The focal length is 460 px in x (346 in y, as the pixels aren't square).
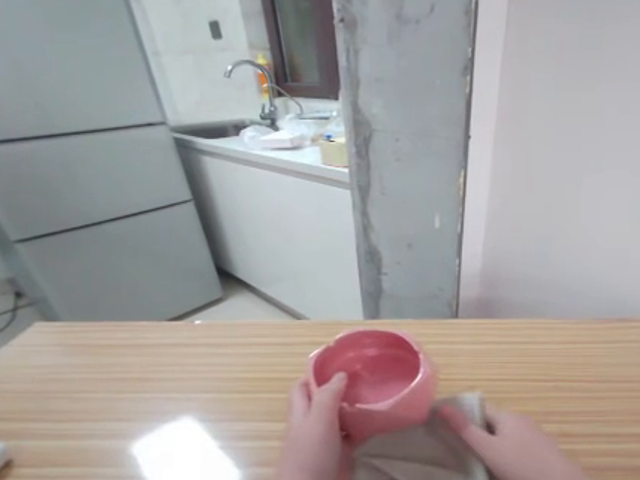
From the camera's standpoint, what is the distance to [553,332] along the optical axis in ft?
1.776

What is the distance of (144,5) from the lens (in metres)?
2.322

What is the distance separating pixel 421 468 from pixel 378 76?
26.40 inches

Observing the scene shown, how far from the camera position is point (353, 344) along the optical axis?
39.7 cm

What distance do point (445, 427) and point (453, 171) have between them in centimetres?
46.6

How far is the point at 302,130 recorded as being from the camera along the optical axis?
1.388 m

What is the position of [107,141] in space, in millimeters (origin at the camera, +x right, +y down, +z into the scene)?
(-607, -378, 1469)

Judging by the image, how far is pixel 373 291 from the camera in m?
1.015

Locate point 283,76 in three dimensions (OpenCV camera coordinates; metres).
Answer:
(-0.144, -0.940, 2.090)

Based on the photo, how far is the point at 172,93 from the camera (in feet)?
8.069

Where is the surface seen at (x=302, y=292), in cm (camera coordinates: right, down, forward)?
(-4.9, 23.7, 157.9)

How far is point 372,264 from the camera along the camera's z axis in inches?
37.94

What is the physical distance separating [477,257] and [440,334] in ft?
0.950

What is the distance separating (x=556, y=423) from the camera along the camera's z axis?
1.332 ft

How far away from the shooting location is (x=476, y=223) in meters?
0.761

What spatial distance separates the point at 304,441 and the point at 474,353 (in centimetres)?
28.3
